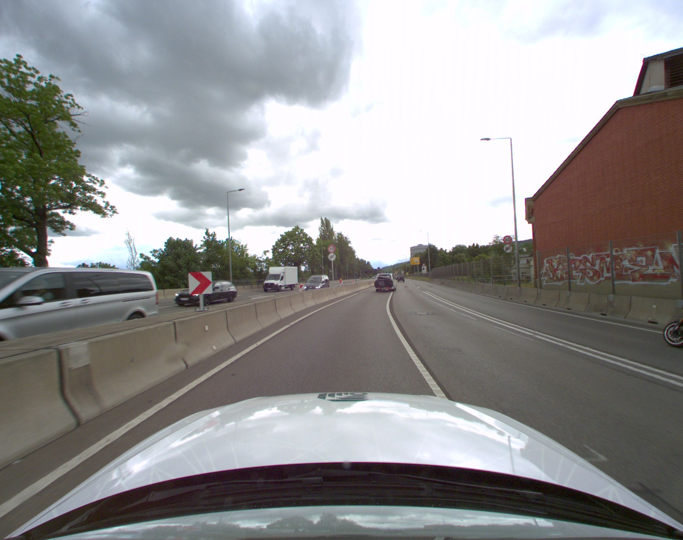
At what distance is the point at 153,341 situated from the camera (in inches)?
180

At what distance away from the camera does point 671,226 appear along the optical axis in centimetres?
1163

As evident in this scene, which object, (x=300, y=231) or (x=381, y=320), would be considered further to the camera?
(x=300, y=231)

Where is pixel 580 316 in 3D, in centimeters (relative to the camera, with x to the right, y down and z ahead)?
(902, 175, 1162)

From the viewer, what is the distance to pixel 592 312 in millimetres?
12670

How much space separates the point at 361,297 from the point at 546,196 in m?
13.5

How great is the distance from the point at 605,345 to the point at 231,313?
8.66m

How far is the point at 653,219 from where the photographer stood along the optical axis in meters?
12.3

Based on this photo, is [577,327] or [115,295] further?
[577,327]

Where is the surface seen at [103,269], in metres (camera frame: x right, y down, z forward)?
(-5.86, 0.00, 7.46)

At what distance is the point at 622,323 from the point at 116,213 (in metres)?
28.7

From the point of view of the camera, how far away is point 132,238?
28.0m

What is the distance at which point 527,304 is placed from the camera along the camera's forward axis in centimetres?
1628

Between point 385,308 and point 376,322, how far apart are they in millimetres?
4988

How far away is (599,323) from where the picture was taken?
9978 mm

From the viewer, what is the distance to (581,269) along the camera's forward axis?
16097mm

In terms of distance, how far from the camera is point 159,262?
3376 cm

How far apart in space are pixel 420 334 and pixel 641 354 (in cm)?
437

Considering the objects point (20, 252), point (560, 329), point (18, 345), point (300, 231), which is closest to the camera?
point (18, 345)

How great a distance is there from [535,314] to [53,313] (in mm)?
14884

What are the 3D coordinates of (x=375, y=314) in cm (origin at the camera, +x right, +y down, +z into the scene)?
(140, 183, 1274)

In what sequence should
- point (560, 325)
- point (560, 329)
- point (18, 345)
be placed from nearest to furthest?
point (18, 345) → point (560, 329) → point (560, 325)
